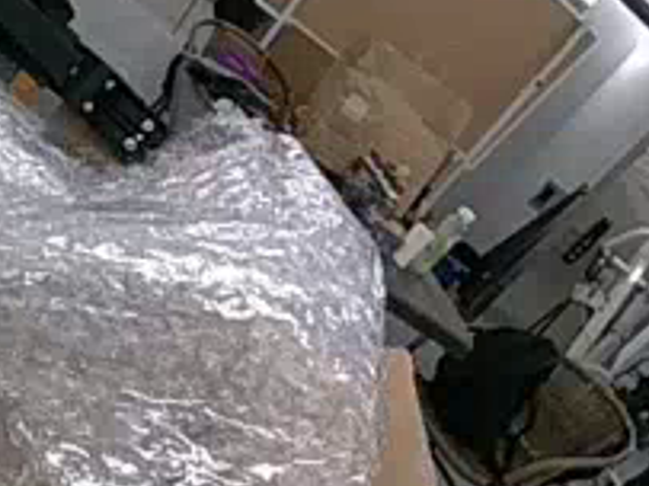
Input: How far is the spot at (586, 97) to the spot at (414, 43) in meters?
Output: 2.14m
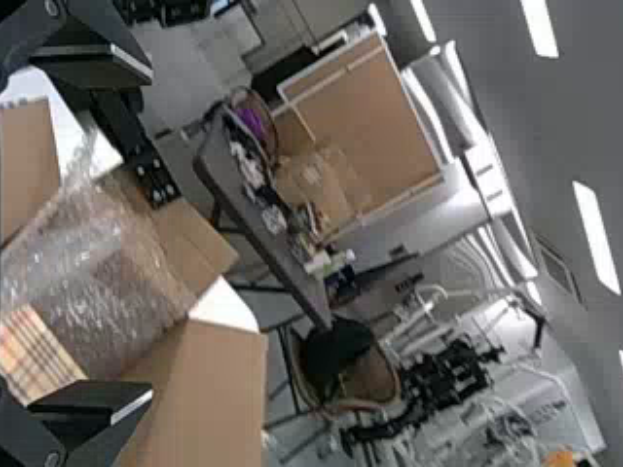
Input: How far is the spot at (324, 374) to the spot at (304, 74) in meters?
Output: 2.28m
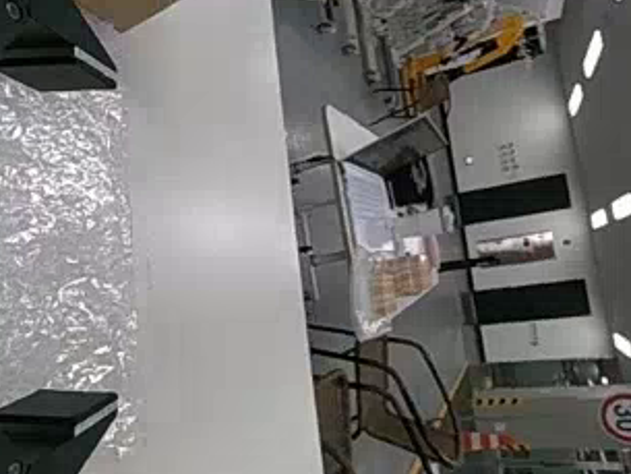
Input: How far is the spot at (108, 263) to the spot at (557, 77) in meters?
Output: 11.10m
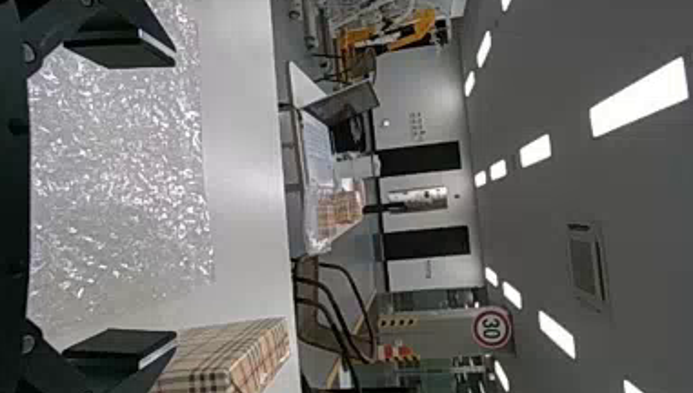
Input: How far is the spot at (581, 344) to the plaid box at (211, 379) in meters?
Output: 5.18m
